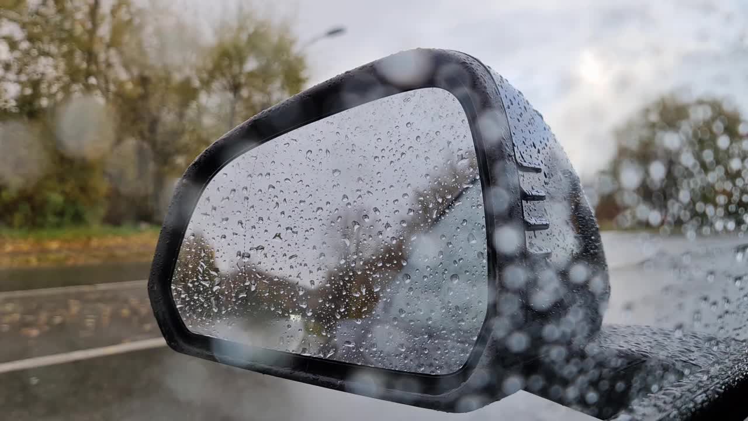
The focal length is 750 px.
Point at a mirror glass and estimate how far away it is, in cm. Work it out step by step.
Position in the image: (347, 241)
Endpoints: (172, 293), (481, 200)
Span in pixels = sqrt((481 - 172)**2 + (293 - 200)**2) = 323 px
Real span ~ 17.6 cm
Depth = focal length * real span / span in pixels = 750 * 17.6 / 323 = 40.9 cm
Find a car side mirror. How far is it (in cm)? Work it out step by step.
Position in the image: (384, 240)
Endpoints: (155, 255), (593, 225)
Span in pixels = sqrt((593 - 155)**2 + (255 - 225)**2) = 439 px
Real span ~ 23.4 cm
Depth = focal length * real span / span in pixels = 750 * 23.4 / 439 = 40.0 cm
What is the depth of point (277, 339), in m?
0.420
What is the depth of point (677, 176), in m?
0.480
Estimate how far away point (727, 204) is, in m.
0.494
